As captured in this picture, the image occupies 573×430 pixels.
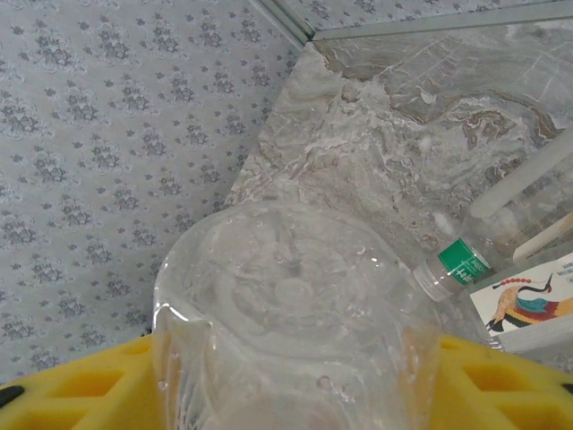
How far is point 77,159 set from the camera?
591mm

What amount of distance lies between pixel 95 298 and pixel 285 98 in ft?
1.784

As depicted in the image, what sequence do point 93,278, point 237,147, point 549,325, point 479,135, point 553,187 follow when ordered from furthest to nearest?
1. point 237,147
2. point 93,278
3. point 479,135
4. point 553,187
5. point 549,325

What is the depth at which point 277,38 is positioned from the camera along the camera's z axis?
2.398 feet

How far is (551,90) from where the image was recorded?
358mm

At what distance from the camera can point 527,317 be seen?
0.837ft

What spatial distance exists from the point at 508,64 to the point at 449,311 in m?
0.289

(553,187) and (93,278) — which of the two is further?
(93,278)

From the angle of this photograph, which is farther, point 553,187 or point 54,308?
point 54,308

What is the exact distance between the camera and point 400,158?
0.457 metres

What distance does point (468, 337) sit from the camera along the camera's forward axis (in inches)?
13.16

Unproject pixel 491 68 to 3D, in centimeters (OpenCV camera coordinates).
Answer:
(24.2, -17.5, 41.2)

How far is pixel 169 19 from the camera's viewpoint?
0.604 metres

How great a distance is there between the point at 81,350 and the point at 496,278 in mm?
752

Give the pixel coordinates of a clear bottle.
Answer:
[286,296]

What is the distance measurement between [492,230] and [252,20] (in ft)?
1.950

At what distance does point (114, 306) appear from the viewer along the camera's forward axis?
2.330ft

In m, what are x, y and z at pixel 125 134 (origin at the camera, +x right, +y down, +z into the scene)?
(-0.290, -0.144, 0.622)
